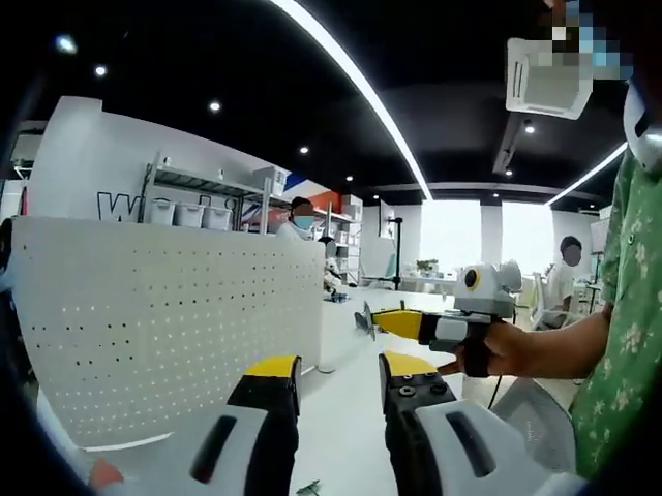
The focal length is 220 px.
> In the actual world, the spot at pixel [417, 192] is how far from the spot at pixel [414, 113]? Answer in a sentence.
A string stretched from the spot at pixel [417, 192] to the spot at pixel [414, 113] would measure 3255 mm.
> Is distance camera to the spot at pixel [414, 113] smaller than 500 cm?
Yes
